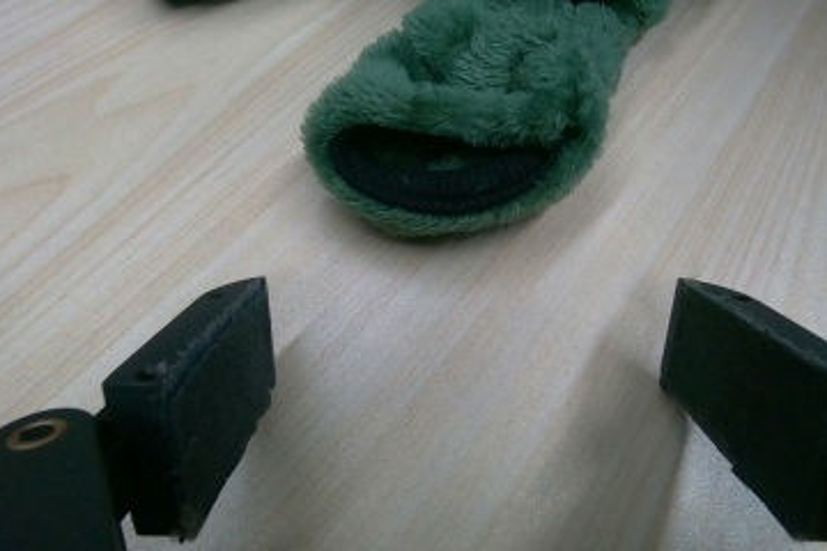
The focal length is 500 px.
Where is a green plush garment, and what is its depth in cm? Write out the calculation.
Position in the image: (453, 132)
Edge pixels: (306, 118), (605, 118)
Span in pixels = 605 - 306 = 299 px
Real span ≈ 6.4 cm
Distance from the camera = focal length · real span / span in pixels = 500 · 6.4 / 299 = 10.7 cm
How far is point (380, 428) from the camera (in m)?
0.099
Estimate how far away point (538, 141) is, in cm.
10.4
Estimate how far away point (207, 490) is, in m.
0.064
